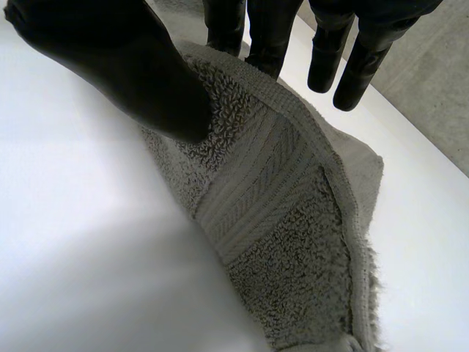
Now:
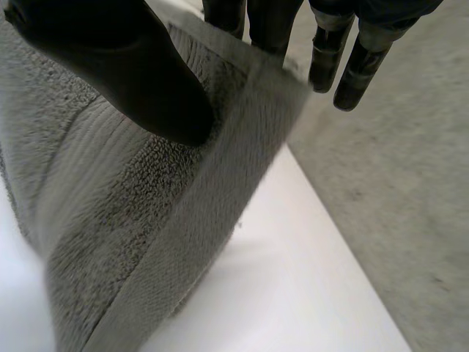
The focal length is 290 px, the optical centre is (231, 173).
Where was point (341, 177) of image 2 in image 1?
[460, 119]
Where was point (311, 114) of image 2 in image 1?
[409, 60]
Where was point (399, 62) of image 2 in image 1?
out of view
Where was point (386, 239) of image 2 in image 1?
out of view
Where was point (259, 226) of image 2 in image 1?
[391, 179]
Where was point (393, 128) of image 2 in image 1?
out of view
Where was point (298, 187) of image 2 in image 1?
[411, 138]
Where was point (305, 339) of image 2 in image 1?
out of view
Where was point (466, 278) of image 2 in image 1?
out of view
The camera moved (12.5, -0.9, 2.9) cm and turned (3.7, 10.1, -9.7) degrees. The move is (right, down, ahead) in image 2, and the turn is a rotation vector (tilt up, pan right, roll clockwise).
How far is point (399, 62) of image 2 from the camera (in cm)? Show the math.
In image 1: out of view, so can't triangulate
Depth ≈ 57.1 cm
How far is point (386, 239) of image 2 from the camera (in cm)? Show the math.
In image 1: out of view, so can't triangulate
Depth ≈ 56.4 cm
